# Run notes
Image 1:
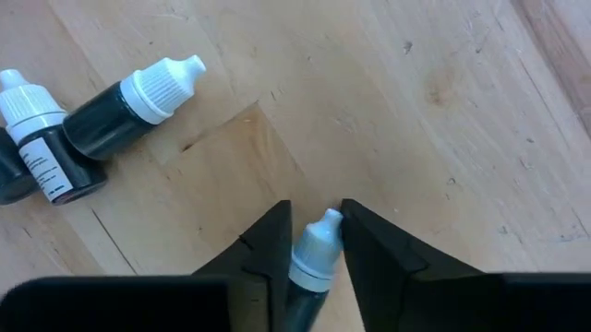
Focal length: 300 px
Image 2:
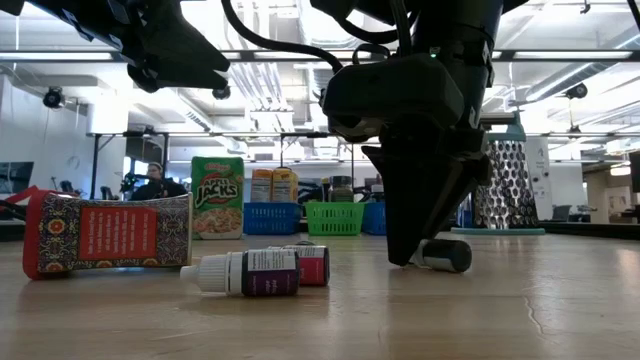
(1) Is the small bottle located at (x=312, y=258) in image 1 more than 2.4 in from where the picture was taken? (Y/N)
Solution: Y
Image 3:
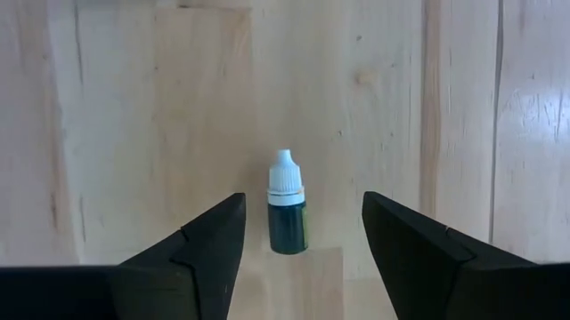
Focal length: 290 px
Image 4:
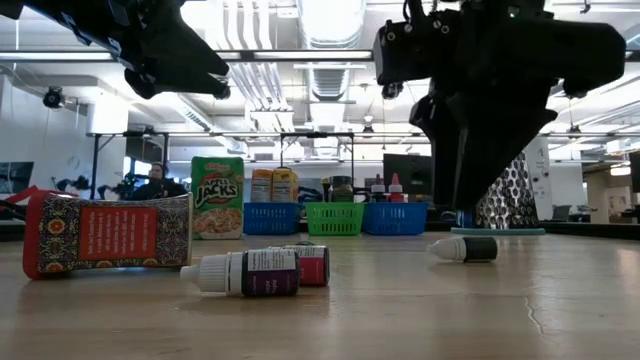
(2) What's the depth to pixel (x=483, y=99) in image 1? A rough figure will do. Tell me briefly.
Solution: About 4 in from the camera.
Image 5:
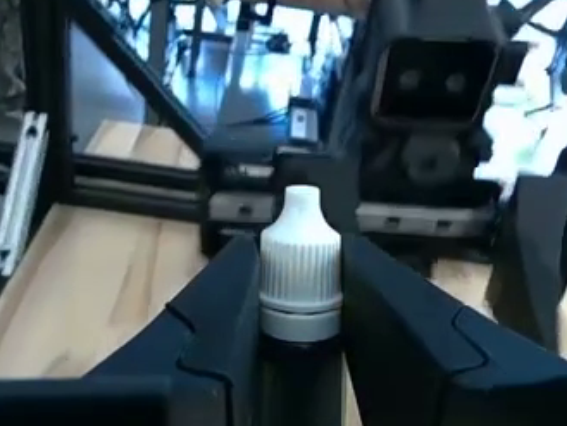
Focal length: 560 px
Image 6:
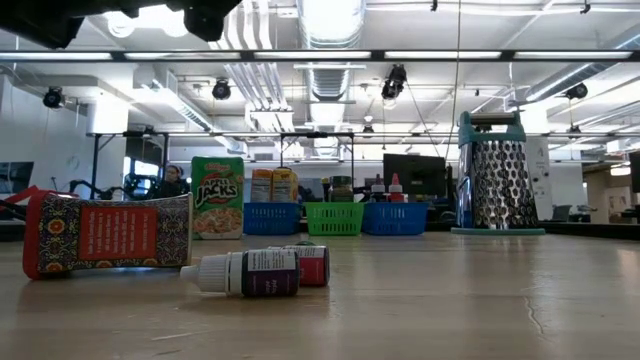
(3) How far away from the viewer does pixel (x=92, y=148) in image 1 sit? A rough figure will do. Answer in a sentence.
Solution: It's roughly 4 in from the lens.
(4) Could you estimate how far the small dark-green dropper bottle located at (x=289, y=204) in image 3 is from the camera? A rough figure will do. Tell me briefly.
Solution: About 5 in from the camera.
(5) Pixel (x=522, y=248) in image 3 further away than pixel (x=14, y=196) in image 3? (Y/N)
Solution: Y
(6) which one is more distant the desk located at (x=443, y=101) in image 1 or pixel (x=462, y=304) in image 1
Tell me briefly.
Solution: Farther: the desk located at (x=443, y=101) in image 1
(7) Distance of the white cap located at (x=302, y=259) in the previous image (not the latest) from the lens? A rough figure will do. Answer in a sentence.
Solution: The white cap located at (x=302, y=259) in the previous image (not the latest) sits about 4 in away.
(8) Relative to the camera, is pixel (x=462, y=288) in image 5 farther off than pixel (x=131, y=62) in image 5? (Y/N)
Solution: Y
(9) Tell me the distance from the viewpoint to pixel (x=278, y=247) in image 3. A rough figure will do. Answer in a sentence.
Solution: I'd say 5 in.
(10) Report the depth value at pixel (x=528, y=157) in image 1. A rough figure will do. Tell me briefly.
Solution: Depth: 4 in.
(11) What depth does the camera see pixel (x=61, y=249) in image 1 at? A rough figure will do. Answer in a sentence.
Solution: The camera is 5 in from pixel (x=61, y=249) in image 1.
